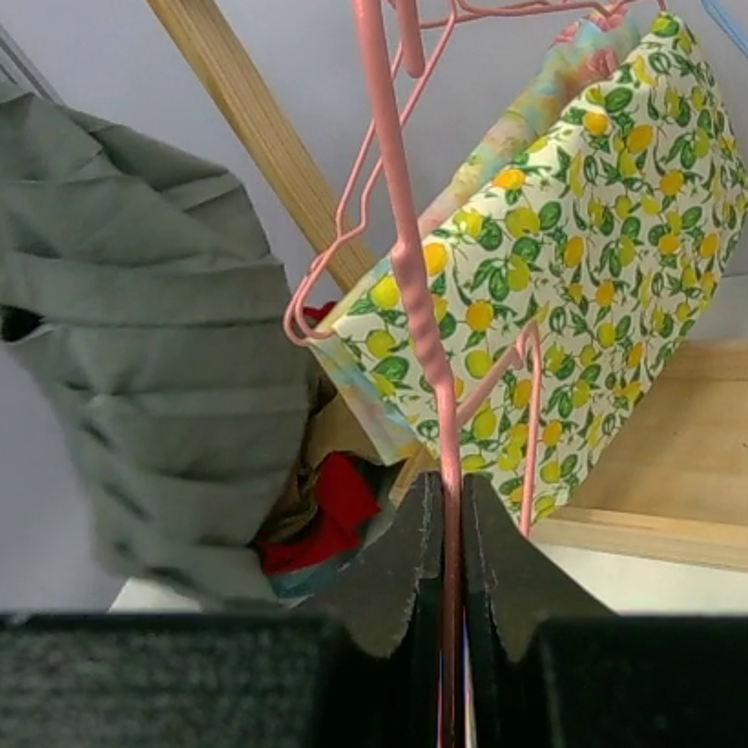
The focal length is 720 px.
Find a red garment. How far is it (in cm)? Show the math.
Location: (347, 502)
Edges: (290, 572), (360, 476)
Span in the image = √((360 − 290)² + (572 − 476)²) = 119 px
True span ≈ 11.9 cm
Distance = focal length × true span ÷ span in the image = 720 × 11.9 ÷ 119 = 72.0 cm
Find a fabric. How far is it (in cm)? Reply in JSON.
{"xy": [602, 238], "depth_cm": 54.3}
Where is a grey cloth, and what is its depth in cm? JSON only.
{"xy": [132, 278], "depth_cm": 54.5}
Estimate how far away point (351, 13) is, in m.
0.753
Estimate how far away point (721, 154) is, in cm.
65.2
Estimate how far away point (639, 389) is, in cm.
64.0
